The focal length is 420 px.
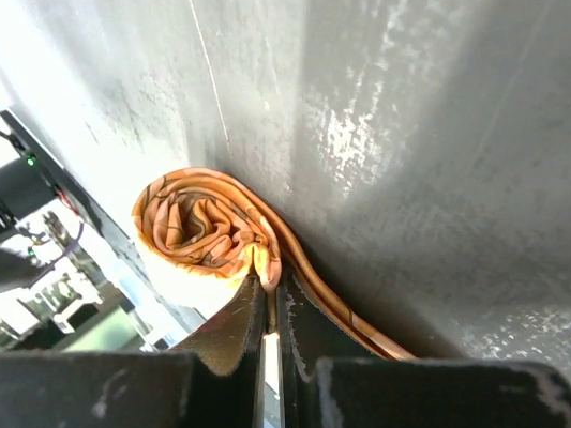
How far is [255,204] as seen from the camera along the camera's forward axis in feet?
0.44

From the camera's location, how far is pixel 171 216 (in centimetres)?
13.9

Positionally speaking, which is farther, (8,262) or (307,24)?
(8,262)

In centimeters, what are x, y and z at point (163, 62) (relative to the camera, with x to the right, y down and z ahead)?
(-3.8, -4.7, 13.0)

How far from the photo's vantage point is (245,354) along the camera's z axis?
0.07 metres

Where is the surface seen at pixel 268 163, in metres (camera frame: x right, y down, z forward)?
(-0.005, -0.015, 0.121)

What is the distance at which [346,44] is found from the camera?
7.4 cm

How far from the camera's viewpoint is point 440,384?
33 mm

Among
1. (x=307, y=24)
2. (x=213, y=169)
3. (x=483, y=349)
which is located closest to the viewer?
(x=307, y=24)

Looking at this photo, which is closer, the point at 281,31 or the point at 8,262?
the point at 281,31

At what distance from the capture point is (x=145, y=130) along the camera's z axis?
0.18m

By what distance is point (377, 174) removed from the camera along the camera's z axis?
3.53 inches

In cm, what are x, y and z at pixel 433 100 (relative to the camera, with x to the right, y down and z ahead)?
(2.4, -1.9, 6.8)

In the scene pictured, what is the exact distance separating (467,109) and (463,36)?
11mm

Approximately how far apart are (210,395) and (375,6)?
0.06m

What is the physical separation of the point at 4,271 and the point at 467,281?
0.16 m

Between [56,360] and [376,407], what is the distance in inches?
1.01

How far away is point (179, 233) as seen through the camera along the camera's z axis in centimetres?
13.9

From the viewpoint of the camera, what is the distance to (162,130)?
0.548 ft

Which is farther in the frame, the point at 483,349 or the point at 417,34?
the point at 483,349

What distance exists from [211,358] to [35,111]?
38.7 centimetres

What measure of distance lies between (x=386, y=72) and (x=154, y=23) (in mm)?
79

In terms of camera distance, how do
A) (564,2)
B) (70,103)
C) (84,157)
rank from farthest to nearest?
(84,157)
(70,103)
(564,2)
